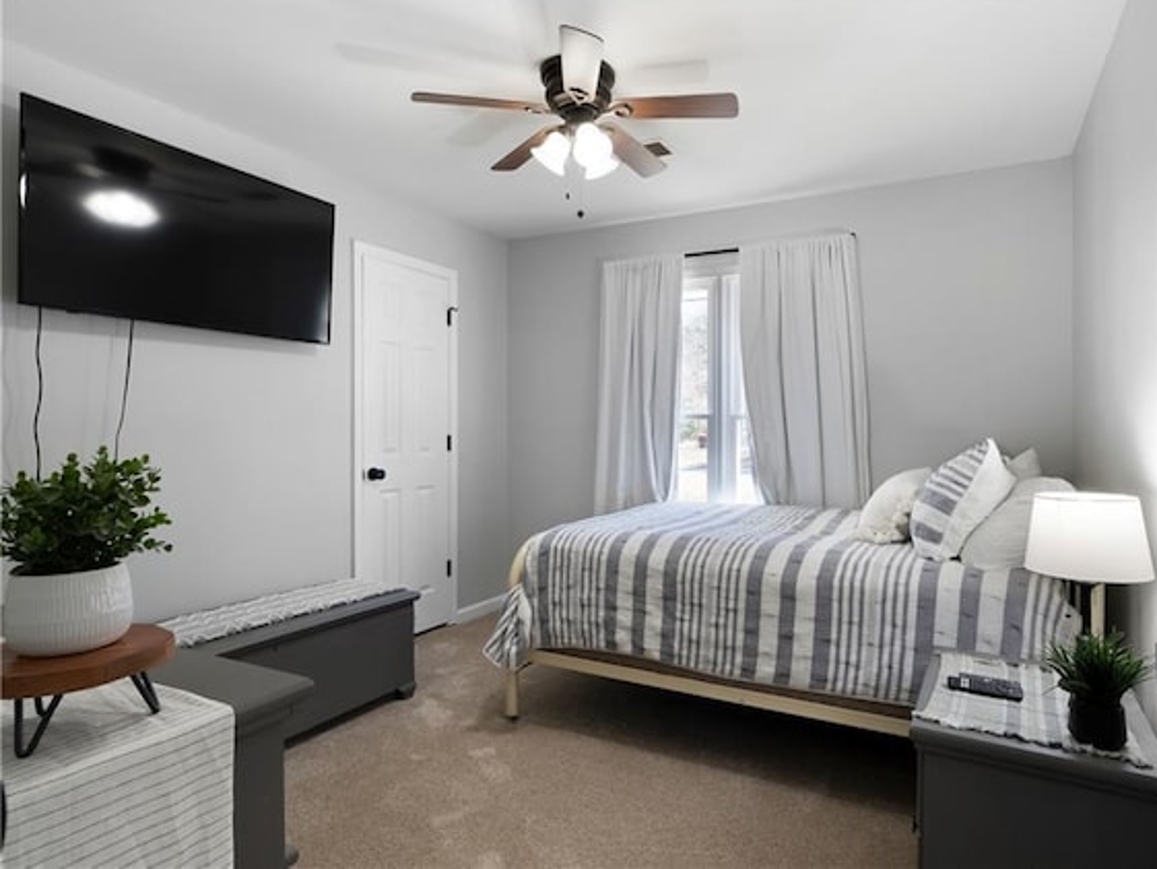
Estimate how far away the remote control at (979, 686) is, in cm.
167.9
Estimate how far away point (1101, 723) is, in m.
1.36
